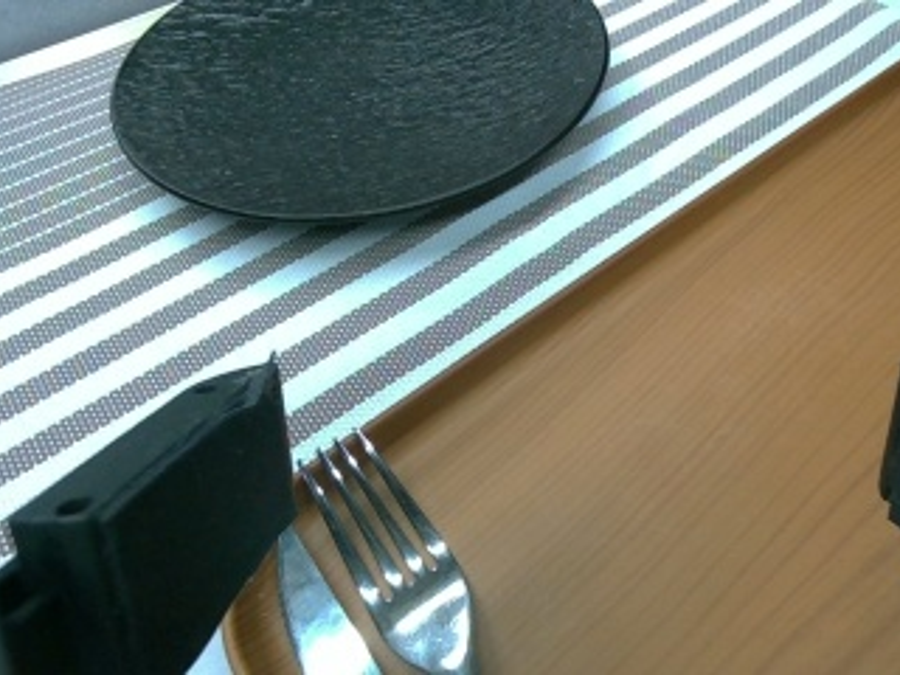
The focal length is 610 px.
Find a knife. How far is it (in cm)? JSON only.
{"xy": [327, 639], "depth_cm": 14.5}
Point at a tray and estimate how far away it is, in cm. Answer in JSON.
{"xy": [639, 457], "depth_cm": 17.4}
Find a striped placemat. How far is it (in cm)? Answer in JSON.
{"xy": [125, 293], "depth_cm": 21.8}
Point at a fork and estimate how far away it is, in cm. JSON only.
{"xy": [420, 608], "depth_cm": 15.0}
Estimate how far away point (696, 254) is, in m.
0.218
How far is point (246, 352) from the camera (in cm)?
20.2
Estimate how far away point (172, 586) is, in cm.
6.5
